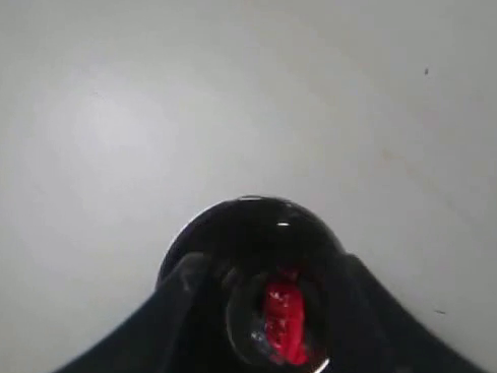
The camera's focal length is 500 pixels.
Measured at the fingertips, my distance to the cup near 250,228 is 6.1 centimetres.
